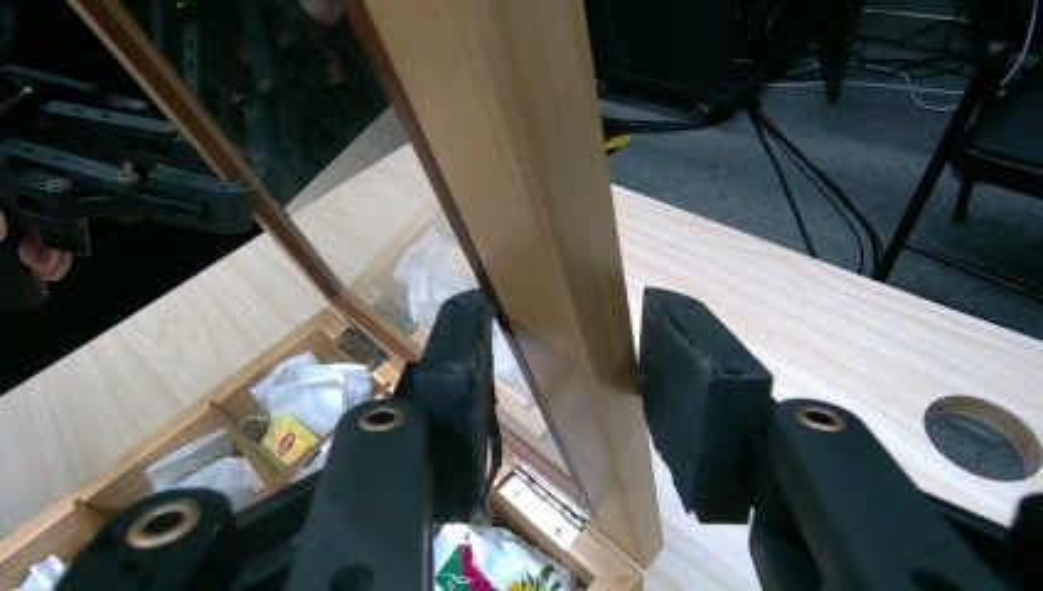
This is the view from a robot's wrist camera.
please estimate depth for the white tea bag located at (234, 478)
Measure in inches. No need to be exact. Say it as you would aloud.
eleven inches
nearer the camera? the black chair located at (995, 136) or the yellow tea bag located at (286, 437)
the yellow tea bag
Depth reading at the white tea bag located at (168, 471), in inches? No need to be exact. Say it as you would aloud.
ten inches
